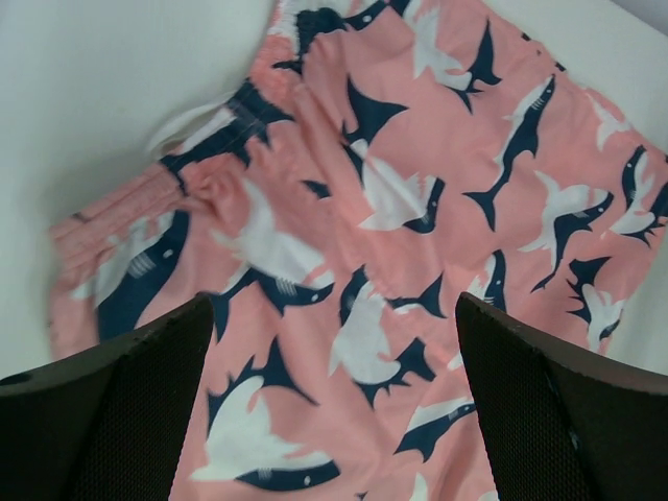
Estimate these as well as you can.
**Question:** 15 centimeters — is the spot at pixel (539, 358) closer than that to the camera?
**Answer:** Yes

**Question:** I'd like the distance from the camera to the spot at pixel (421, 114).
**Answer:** 32.0 centimeters

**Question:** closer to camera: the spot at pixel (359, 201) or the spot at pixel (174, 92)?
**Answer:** The spot at pixel (174, 92)

